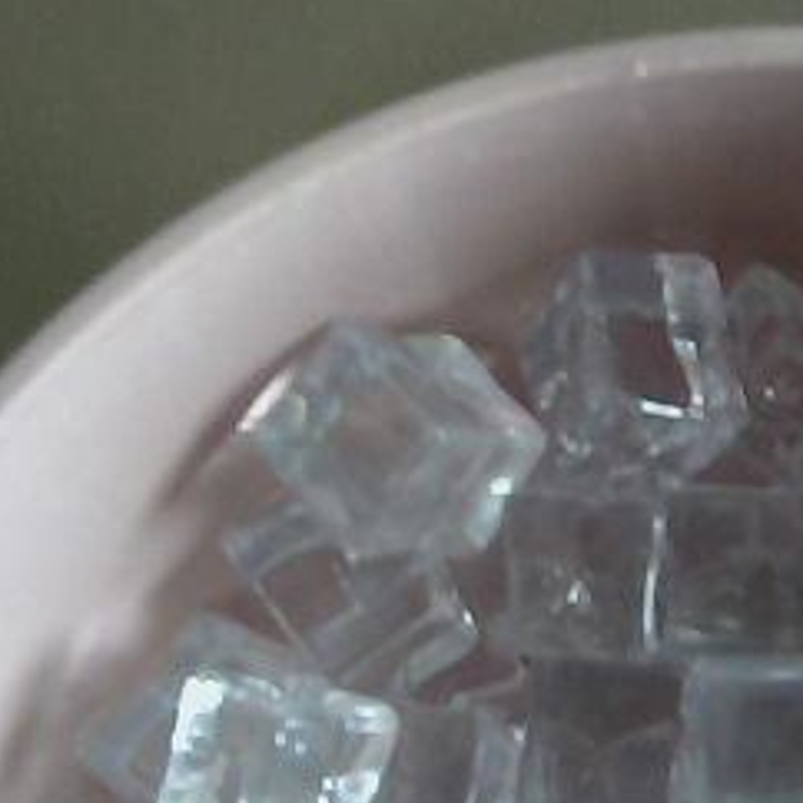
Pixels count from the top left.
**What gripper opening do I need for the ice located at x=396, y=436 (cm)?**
3 cm.

